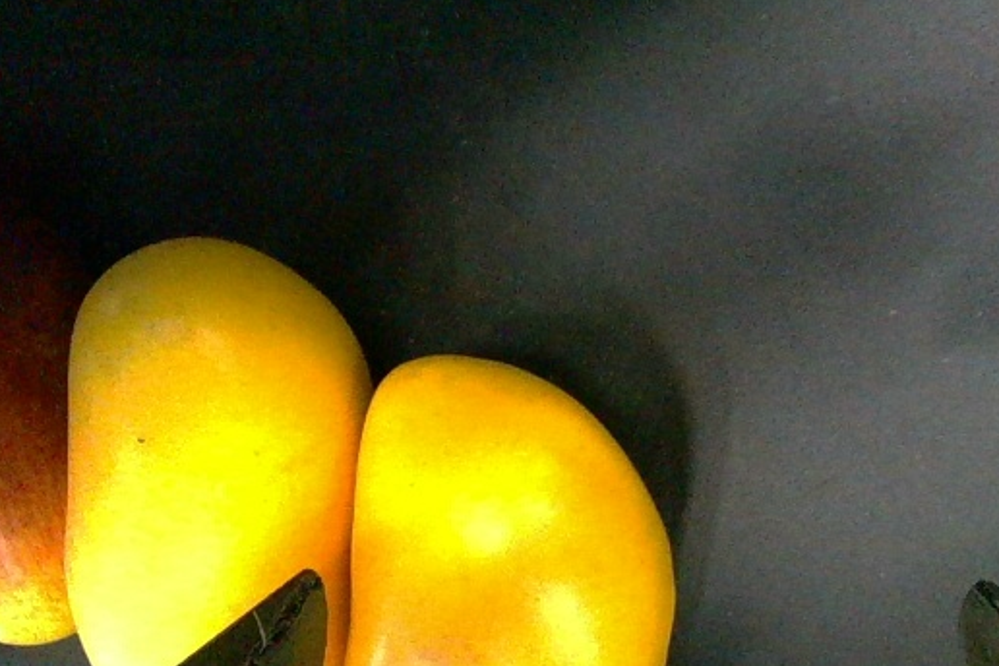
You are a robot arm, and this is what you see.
Query: Distance of the paler mango near 210,461 from the gripper fingertips in inches?
Result: 2.9 in
